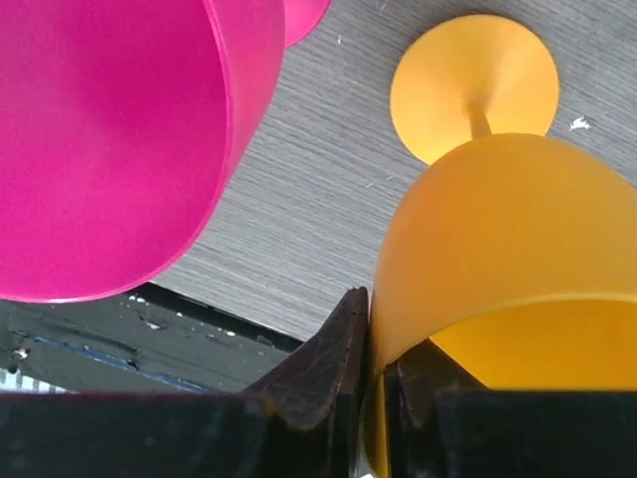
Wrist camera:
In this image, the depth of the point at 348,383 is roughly 0.082 metres.
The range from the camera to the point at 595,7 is 0.204 metres.
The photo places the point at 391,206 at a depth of 0.270 metres.
